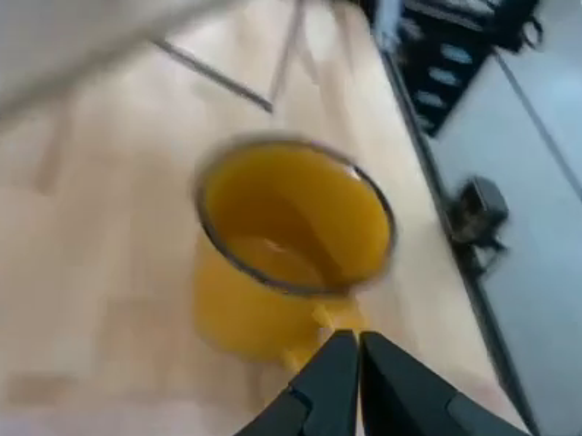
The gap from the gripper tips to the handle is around 5.9 inches.
